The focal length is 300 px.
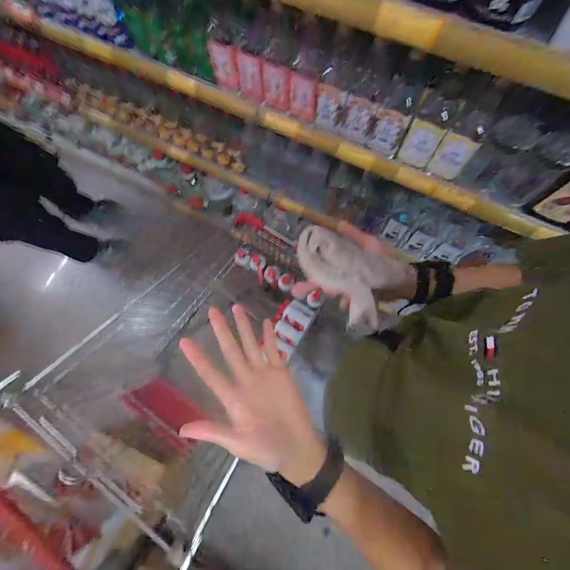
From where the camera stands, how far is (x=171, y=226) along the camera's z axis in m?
1.793

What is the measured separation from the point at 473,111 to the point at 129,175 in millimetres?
1540

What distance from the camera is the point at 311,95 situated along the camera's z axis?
64.0cm

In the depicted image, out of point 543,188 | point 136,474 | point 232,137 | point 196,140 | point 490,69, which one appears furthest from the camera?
point 196,140

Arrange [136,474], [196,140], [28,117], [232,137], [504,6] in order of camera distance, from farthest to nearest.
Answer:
[28,117]
[196,140]
[232,137]
[136,474]
[504,6]

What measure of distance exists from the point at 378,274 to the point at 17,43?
1473 millimetres

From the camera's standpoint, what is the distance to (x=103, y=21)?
2.478 ft

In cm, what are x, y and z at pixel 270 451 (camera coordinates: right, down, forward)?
(-1.4, 17.1, 30.6)

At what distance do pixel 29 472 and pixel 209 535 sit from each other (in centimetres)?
70.3

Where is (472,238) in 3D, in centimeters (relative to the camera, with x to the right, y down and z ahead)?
(50.2, -12.5, 79.9)

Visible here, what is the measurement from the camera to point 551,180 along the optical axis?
52.4 cm

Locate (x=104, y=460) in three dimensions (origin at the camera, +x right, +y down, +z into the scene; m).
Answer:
(-0.362, 0.353, 0.599)

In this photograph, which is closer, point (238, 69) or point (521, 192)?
point (521, 192)

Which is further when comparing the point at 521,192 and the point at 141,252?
the point at 141,252

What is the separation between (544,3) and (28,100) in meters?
1.889

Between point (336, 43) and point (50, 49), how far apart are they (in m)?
1.105

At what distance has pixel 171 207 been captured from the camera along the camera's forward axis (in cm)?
169.1

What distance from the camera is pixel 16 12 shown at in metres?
0.865

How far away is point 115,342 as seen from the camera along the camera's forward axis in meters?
0.858

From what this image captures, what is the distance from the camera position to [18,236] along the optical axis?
1267 mm

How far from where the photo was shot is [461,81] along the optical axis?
1.515 feet

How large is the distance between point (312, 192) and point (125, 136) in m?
0.913

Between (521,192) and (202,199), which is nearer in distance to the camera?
(521,192)
